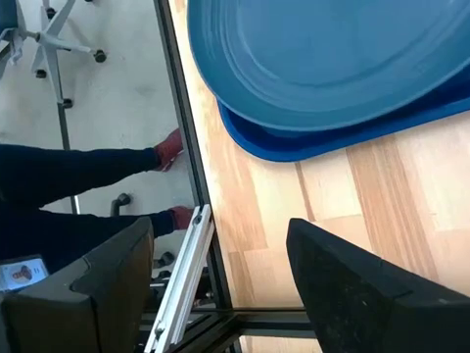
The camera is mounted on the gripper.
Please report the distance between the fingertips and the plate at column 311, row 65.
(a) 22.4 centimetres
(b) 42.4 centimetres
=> a
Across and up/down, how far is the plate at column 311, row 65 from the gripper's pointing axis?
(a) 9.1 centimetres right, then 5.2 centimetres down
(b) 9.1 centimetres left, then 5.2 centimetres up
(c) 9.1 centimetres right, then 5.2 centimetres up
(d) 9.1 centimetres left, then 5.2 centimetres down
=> c
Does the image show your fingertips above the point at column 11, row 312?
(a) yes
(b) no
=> a
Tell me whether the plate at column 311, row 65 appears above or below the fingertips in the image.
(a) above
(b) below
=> a
